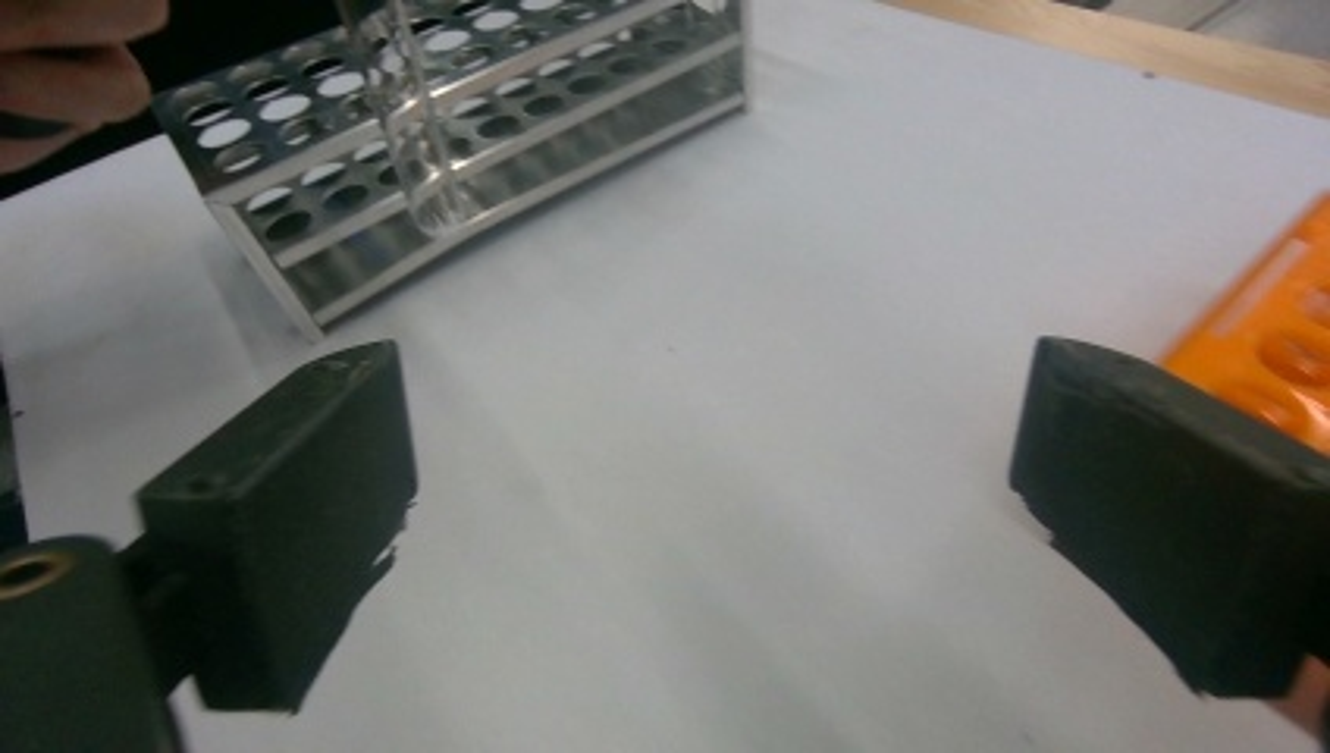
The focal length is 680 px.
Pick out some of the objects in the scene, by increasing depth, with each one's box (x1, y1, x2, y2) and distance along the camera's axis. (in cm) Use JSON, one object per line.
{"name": "orange plastic rack", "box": [1161, 195, 1330, 455], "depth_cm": 16.1}
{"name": "metal test tube rack", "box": [154, 0, 750, 339], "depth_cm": 29.8}

